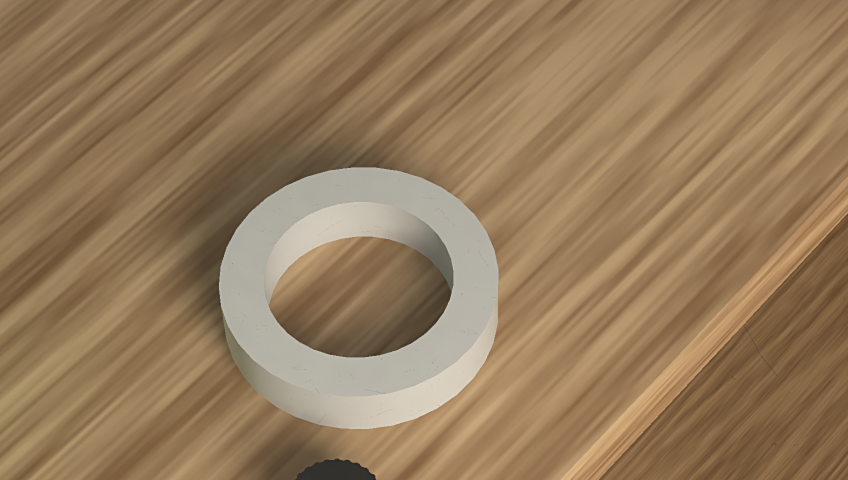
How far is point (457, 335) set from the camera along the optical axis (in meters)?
0.907

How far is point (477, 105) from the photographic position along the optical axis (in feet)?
3.300

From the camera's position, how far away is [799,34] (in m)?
1.026

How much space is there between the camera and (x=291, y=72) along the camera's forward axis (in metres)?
1.019

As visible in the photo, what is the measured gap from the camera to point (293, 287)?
37.45 inches

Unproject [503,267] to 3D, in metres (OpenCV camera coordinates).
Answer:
(0.033, 0.011, 0.955)

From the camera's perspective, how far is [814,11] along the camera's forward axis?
1.034m

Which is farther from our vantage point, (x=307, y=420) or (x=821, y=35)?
(x=821, y=35)

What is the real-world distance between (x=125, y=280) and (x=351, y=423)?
0.120 m

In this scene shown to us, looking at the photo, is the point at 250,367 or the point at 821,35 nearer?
the point at 250,367

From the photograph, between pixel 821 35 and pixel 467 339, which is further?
pixel 821 35

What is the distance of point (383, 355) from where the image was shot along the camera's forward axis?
902mm

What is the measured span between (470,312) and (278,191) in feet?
0.326

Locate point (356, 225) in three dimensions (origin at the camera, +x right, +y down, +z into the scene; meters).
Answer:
(-0.028, -0.006, 0.959)

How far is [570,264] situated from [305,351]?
12.3 cm

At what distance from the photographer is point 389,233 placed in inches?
37.84

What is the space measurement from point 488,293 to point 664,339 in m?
0.075

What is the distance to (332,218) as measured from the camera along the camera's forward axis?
3.124ft

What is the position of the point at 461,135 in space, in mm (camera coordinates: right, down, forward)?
(16, -45, 996)

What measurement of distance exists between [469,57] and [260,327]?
7.12 inches

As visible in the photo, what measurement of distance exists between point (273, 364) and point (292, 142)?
13.1cm
